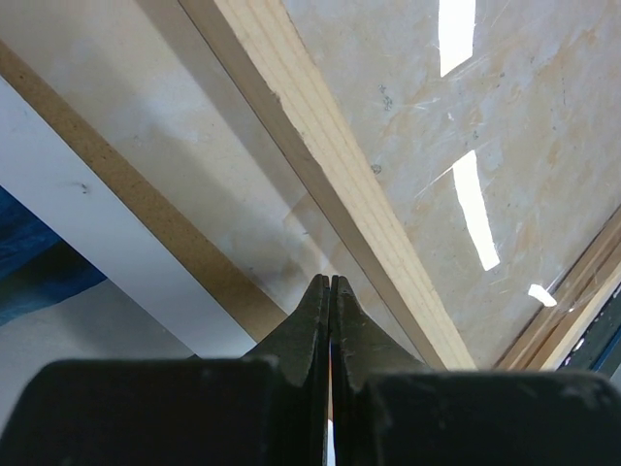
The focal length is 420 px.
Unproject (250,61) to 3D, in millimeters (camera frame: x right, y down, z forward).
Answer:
(-15, -45, 110)

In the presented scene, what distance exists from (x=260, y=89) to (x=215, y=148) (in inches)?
0.83

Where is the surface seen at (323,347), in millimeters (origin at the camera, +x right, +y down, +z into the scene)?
(3, 25, 92)

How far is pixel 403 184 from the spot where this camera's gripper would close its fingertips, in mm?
53

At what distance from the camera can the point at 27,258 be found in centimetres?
10.3

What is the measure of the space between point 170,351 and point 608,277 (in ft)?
0.938

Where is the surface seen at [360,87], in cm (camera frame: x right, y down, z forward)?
(1.7, -5.0, 14.2)

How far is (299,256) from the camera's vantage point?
153 mm

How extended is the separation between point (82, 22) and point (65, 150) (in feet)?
0.096

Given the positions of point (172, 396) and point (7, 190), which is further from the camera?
point (7, 190)

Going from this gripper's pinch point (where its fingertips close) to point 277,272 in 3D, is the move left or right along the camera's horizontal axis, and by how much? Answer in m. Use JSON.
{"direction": "left", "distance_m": 0.019}

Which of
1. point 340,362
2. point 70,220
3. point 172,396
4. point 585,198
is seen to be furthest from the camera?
point 585,198

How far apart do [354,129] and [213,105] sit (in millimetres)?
51

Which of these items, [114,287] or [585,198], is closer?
[114,287]

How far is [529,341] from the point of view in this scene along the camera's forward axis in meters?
0.270

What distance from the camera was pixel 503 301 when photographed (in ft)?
0.817

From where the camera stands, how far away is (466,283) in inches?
8.64

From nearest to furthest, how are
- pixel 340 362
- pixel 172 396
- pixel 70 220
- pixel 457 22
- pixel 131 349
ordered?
pixel 172 396
pixel 340 362
pixel 70 220
pixel 131 349
pixel 457 22

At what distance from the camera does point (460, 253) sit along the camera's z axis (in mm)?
207

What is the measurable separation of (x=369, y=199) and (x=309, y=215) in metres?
0.022

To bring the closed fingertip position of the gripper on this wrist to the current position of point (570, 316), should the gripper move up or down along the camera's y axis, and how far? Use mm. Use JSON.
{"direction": "down", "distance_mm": 37}

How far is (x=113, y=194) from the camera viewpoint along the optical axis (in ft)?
0.354

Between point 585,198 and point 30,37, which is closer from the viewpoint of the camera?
point 30,37

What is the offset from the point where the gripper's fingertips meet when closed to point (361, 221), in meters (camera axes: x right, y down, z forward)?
(0.011, -0.023, 0.000)

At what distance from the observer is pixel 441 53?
0.515 feet

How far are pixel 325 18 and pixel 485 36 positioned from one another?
7.9 cm

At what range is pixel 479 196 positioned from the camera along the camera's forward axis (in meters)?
0.200
